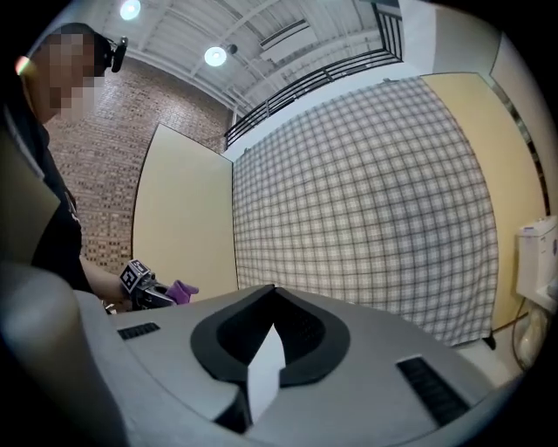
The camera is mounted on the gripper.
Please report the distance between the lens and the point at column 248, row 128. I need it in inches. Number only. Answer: 100.9
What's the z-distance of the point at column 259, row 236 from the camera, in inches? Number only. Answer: 41.5
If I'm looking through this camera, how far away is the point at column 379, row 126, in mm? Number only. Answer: 571
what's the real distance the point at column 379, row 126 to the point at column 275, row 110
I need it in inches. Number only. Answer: 92.4
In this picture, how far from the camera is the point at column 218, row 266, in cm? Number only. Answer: 107.2
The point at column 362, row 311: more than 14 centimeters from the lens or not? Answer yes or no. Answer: No
